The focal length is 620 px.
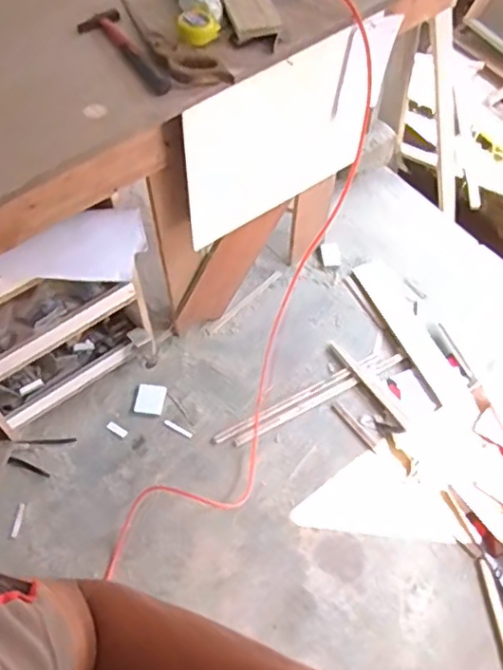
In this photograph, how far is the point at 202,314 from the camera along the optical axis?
1.84 metres

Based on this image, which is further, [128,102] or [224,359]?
[224,359]

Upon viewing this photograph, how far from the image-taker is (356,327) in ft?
6.29

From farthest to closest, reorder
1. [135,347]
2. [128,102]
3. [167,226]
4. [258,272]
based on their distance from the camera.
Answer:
[258,272] > [135,347] > [167,226] > [128,102]

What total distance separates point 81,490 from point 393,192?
4.872 feet

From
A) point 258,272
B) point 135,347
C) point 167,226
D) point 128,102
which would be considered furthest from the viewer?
point 258,272

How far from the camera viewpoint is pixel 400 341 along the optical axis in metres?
1.89

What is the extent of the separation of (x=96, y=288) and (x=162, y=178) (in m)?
0.42

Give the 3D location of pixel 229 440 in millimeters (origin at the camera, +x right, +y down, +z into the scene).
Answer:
(-61, 293, 1700)

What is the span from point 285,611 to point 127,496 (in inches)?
20.39

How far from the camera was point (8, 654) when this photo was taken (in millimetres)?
224

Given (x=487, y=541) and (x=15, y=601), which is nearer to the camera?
(x=15, y=601)

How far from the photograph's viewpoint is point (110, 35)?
44.99 inches

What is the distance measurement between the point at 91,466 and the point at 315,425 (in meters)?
0.63

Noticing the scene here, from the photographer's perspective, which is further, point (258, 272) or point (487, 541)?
point (258, 272)

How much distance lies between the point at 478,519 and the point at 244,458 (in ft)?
2.10

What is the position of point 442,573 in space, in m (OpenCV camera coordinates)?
(0.486, 0.607, 1.529)

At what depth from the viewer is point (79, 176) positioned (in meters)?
1.15

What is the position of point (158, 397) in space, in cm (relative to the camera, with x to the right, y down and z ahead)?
(-26.6, 18.1, 178.9)

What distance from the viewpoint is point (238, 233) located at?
1.59 m

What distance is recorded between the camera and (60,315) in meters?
1.50

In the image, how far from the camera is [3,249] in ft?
3.84

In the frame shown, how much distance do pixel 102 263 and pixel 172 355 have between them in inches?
23.28
